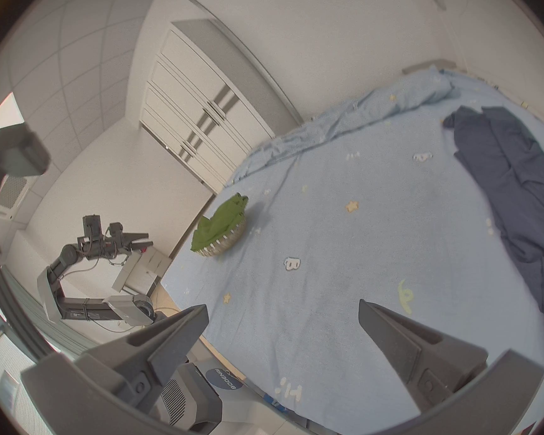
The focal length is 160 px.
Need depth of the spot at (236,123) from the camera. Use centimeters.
147.0 cm.

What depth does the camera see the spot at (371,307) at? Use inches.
2.9 in.

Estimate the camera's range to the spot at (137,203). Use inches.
94.7 in.

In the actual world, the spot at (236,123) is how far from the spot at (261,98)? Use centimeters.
33.8 cm.

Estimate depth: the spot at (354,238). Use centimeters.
30.7 cm.

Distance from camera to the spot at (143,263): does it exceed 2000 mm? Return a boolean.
True

